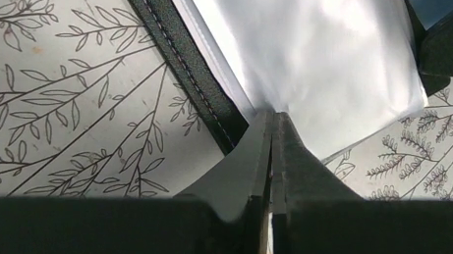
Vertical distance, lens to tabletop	13 cm.
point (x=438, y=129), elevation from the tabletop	0 cm.
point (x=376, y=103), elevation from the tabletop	2 cm.
